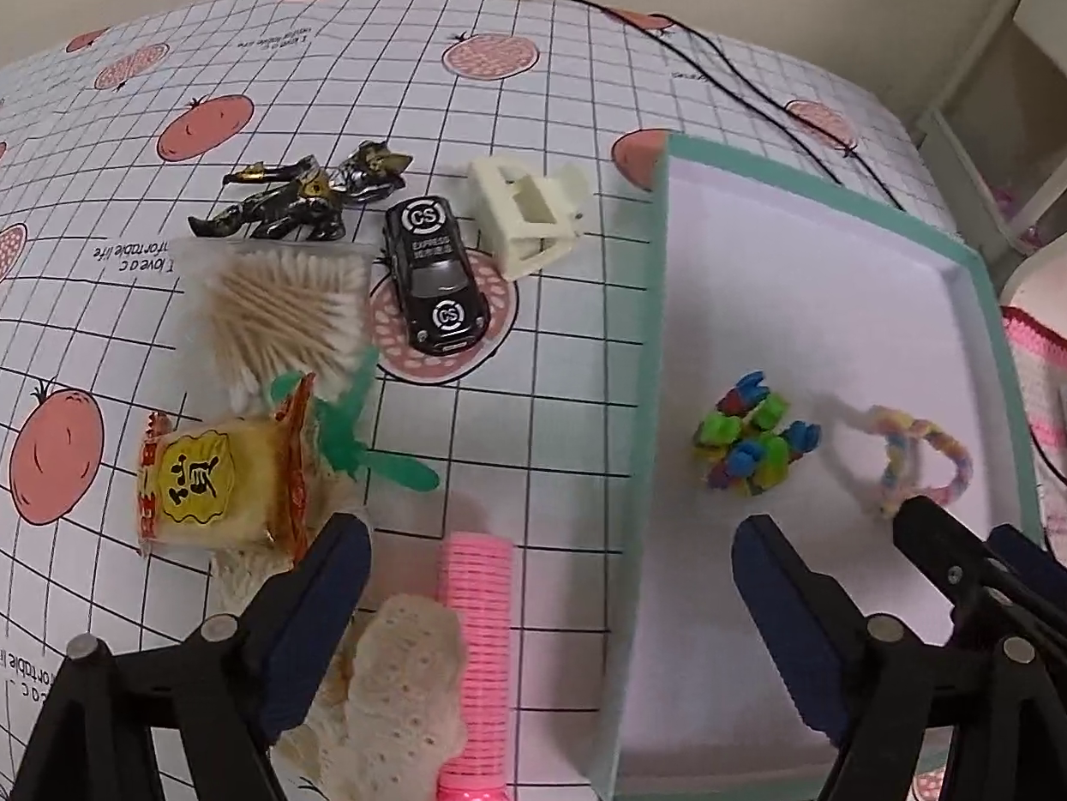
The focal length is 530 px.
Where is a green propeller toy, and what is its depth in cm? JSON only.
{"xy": [356, 451], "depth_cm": 16.5}
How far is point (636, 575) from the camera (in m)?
0.16
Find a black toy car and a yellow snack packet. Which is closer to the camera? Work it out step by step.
Black toy car: pixel (435, 276), depth ≈ 19.2 cm
Yellow snack packet: pixel (217, 486), depth ≈ 12.3 cm
Compare the depths: 12.3 < 19.2
Answer: yellow snack packet
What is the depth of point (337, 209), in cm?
21.0
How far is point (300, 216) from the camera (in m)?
0.20
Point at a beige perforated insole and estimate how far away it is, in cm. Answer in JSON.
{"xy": [388, 726], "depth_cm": 9.1}
